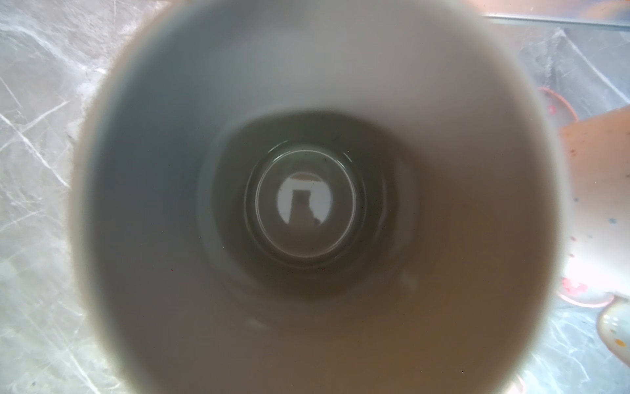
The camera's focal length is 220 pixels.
<question>Give the range difference of pixel (52, 88) relative to pixel (328, 321). Use centimetres. No need to be exact. Number only.</question>
<answer>7</answer>
<question>Kindly provide the distance between pixel (328, 321) and pixel (52, 371). Use centimetres. No need to be exact. Number only.</question>
<answer>22</answer>
<question>How far does the camera sit from pixel (525, 44) in centimetres? No need to be exact. Number only.</question>
<answer>17</answer>
<question>Depth estimate for pixel (56, 262), please. Use centimetres. No need to be exact. Number only.</question>
<answer>17</answer>
<question>Please tell me the depth of pixel (93, 47) as seen from the camera. Use centimetres. No need to be exact. Number only.</question>
<answer>17</answer>
